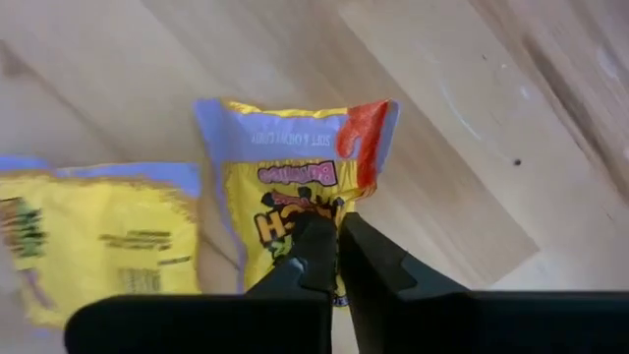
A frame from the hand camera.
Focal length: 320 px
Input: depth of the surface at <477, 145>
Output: 4.5 inches
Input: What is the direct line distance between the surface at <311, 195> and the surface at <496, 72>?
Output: 3.0 inches
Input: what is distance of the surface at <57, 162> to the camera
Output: 4.7 inches
